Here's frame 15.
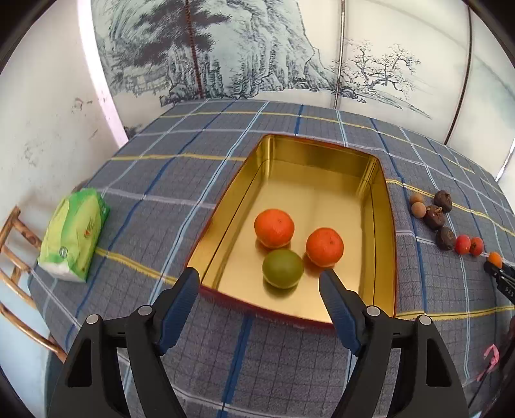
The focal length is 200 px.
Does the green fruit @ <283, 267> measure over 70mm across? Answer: No.
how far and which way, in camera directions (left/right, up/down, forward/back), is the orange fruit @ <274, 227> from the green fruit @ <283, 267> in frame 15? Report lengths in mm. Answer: 6mm to the left; 34mm up; 26mm forward.
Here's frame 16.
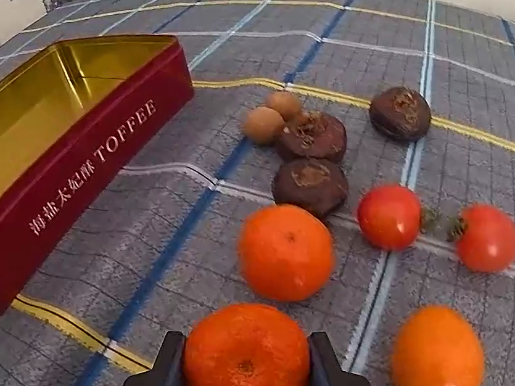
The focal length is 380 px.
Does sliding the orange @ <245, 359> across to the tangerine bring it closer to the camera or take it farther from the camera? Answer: Farther.
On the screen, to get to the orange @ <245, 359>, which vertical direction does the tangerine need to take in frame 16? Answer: Down.
